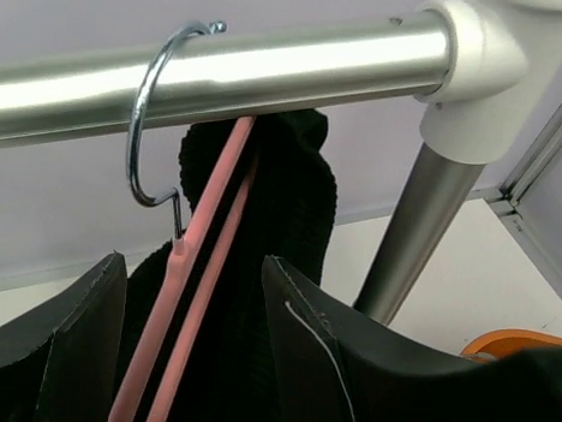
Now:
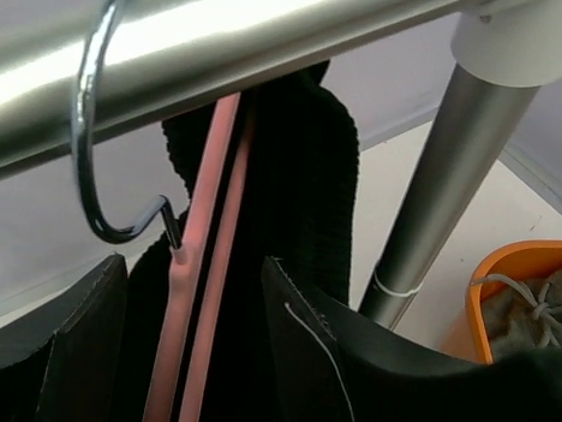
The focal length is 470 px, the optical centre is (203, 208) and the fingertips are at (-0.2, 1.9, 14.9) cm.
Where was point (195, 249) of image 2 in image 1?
[191, 247]
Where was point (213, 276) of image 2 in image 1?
[206, 277]
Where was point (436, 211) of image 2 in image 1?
[403, 258]
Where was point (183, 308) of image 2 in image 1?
[174, 292]
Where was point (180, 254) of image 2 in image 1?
[179, 245]
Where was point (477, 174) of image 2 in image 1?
[434, 232]
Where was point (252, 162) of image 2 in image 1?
[252, 195]
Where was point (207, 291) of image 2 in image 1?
[199, 289]
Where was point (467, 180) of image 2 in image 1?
[426, 235]
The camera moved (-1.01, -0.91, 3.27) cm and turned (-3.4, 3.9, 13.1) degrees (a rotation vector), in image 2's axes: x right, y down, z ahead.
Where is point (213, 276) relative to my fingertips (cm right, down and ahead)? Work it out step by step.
Match in image 1: (206, 277)
Lens distortion: small
Corrected for the turn = (206, 277) rotated by (3.4, -3.9, -13.1) degrees = (187, 250)
Disparity in x = 187 - 213 = -26 px
Pixels from centre = 187 - 203 = -16 px
Depth = (focal length × move right - pixels from centre × move ahead) / disparity = (470 × (-1.01) - (-16) × 3.27) / (-26) = (-474.7 - (-52.32)) / (-26) = -422.38 / (-26) = 16.2 cm
Right of the camera = (x - centre x) × depth / focal length = (213 - 203) × 16.2 / 470 = 0.3 cm
Down from the camera = (y - centre y) × depth / focal length = (276 - 208) × 16.2 / 470 = 2.3 cm
Offset = (right, down, depth) - fingertips = (0.3, 2.3, 16.2) - (-0.2, 1.9, 14.9) = (0.5, 0.4, 1.3) cm
Would closing now pinch that exact spot? maybe
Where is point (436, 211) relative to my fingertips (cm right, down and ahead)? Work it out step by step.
Match in image 1: (403, 258)
Lens distortion: small
Corrected for the turn = (403, 258) rotated by (3.4, -3.9, -13.1) degrees = (369, 188)
Disparity in x = 369 - 436 = -67 px
Pixels from centre = 369 - 203 = 166 px
Depth = (focal length × move right - pixels from centre × move ahead) / disparity = (470 × (-1.01) - 166 × 3.27) / (-67) = (-474.7 - 542.82) / (-67) = -1017.52 / (-67) = 15.2 cm
Right of the camera = (x - centre x) × depth / focal length = (436 - 203) × 15.2 / 470 = 7.5 cm
Down from the camera = (y - centre y) × depth / focal length = (211 - 208) × 15.2 / 470 = 0.1 cm
Offset = (right, down, depth) - fingertips = (7.5, 0.1, 15.2) - (-0.2, 1.9, 14.9) = (7.7, -1.8, 0.3) cm
Would closing now pinch that exact spot? no
